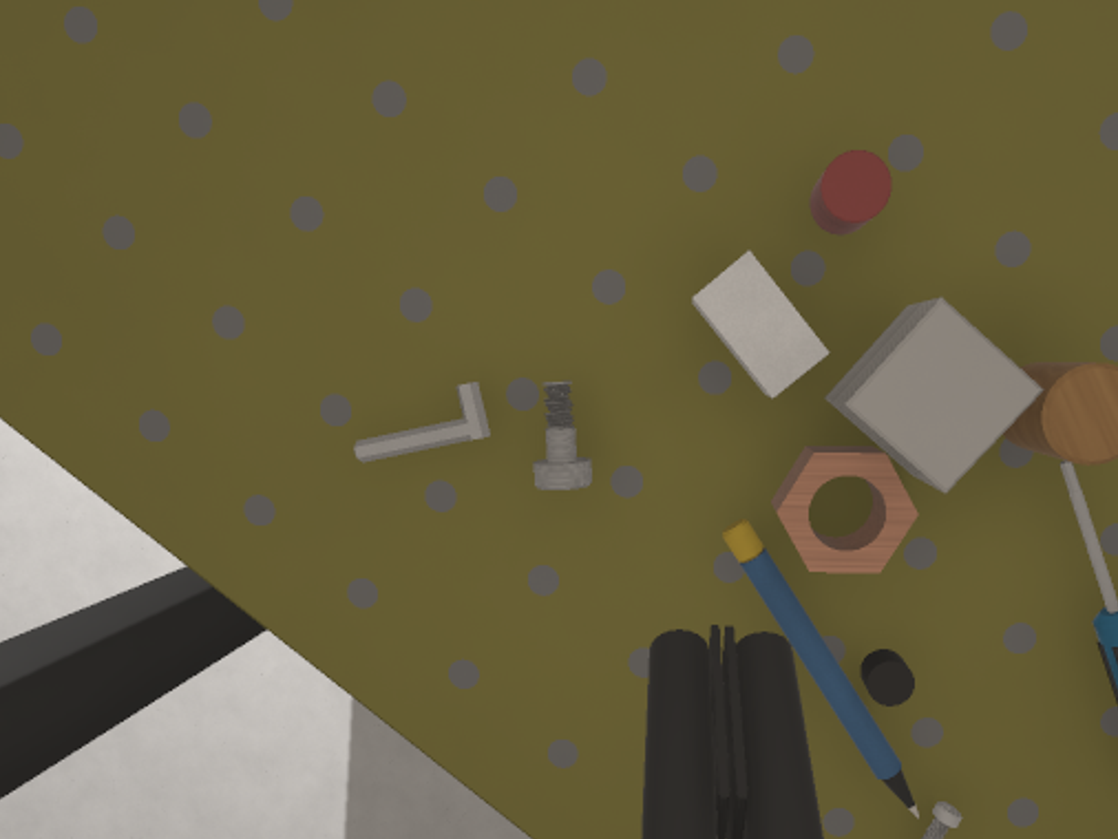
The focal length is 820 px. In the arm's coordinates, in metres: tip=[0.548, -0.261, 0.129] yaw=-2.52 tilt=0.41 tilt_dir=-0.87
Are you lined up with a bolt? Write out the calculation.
Bolt: pixel (562, 444)
Going straight down, the gripper lands at: (708, 513)
Gap right in the image: about -0.049 m
Gap up in the image: about 0.024 m
Image right, in the arm's axes = (cos(yaw), sin(yaw)) = (cos(-2.52), sin(-2.52)) = (-0.813, -0.582)
Image up, in the arm's axes = (-sin(yaw), cos(yaw)) = (0.582, -0.813)
Move = gap right * image right + gap up * image up = -0.049 * (-0.813, -0.582) + 0.024 * (0.582, -0.813) = (0.054, 0.009) m
Goal = tip + move = (0.548, -0.261) + (0.054, 0.009) = (0.602, -0.252) m
Length of the move = sqrt(0.054^2 + 0.009^2) = 0.055 m
Lined up (within 0.02 m)? 0.055 >= 0.02, so no
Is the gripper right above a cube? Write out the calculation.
Cube: pixel (933, 394)
Going straight down, the gripper lands at: (708, 513)
Gap right in the image: about 0.061 m
Gap up in the image: about 0.045 m
Image right, in the arm's axes = (cos(yaw), sin(yaw)) = (cos(-2.52), sin(-2.52)) = (-0.813, -0.582)
Image up, in the arm's axes = (-sin(yaw), cos(yaw)) = (0.582, -0.813)
Move = gap right * image right + gap up * image up = 0.061 * (-0.813, -0.582) + 0.045 * (0.582, -0.813) = (-0.023, -0.072) m
Goal = tip + move = (0.548, -0.261) + (-0.023, -0.072) = (0.525, -0.333) m
Length of the move = sqrt((-0.023)^2 + (-0.072)^2) = 0.076 m
Lined up (within 0.02 m)? 0.076 >= 0.02, so no
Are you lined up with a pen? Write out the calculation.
Pen: pixel (818, 659)
Going straight down, the gripper lands at: (708, 513)
Gap right in the image: about 0.038 m
Gap up in the image: about -0.047 m
Image right, in the arm's axes = (cos(yaw), sin(yaw)) = (cos(-2.52), sin(-2.52)) = (-0.813, -0.582)
Image up, in the arm's axes = (-sin(yaw), cos(yaw)) = (0.582, -0.813)
Move = gap right * image right + gap up * image up = 0.038 * (-0.813, -0.582) + (-0.047) * (0.582, -0.813) = (-0.058, 0.016) m
Goal = tip + move = (0.548, -0.261) + (-0.058, 0.016) = (0.490, -0.245) m
Length of the move = sqrt((-0.058)^2 + 0.016^2) = 0.060 m
Lined up (within 0.02 m)? 0.060 >= 0.02, so no
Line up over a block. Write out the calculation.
Block: pixel (758, 325)
Going straight down, the gripper lands at: (708, 513)
Gap right in the image: about 0.012 m
Gap up in the image: about 0.063 m
Image right, in the arm's axes = (cos(yaw), sin(yaw)) = (cos(-2.52), sin(-2.52)) = (-0.813, -0.582)
Image up, in the arm's axes = (-sin(yaw), cos(yaw)) = (0.582, -0.813)
Move = gap right * image right + gap up * image up = 0.012 * (-0.813, -0.582) + 0.063 * (0.582, -0.813) = (0.027, -0.058) m
Goal = tip + move = (0.548, -0.261) + (0.027, -0.058) = (0.575, -0.319) m
Length of the move = sqrt(0.027^2 + (-0.058)^2) = 0.064 m
Lined up already (within 0.02 m)? 0.064 >= 0.02, so no
